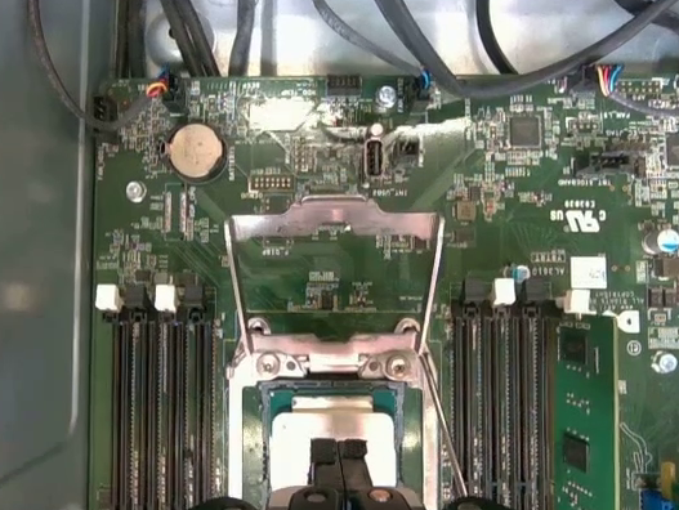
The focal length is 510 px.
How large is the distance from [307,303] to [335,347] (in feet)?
0.063

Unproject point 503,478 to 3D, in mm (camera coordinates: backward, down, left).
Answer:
(-185, 80, -58)

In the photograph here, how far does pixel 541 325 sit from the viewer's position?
18.5 centimetres

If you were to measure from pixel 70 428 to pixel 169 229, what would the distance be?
3.11 inches

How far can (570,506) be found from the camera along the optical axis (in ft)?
0.565

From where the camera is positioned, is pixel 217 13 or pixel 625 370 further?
pixel 217 13

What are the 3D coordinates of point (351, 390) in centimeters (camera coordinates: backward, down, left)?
(-18.1, 4.8, -0.4)

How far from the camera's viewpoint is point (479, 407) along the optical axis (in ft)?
0.611

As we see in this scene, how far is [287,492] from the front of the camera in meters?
0.114

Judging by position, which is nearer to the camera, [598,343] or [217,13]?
[598,343]

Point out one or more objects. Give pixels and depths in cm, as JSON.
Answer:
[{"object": "cpu cover", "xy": [330, 213], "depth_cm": 18.7}]

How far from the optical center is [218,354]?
0.609 feet

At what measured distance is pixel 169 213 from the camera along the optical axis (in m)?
0.189

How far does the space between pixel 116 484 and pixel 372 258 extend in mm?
126

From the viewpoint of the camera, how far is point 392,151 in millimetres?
193

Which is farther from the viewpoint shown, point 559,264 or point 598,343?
point 559,264

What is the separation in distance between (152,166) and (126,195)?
14mm

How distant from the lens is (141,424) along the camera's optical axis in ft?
0.597
